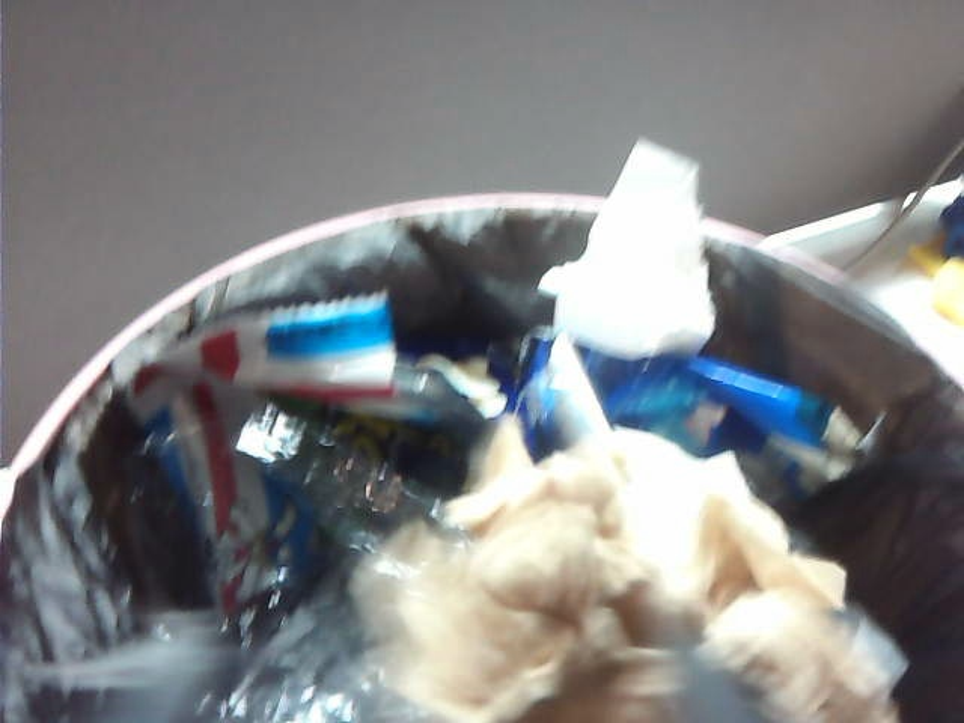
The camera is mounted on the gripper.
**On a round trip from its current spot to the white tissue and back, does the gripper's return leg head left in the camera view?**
yes

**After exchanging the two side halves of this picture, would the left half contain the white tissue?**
yes

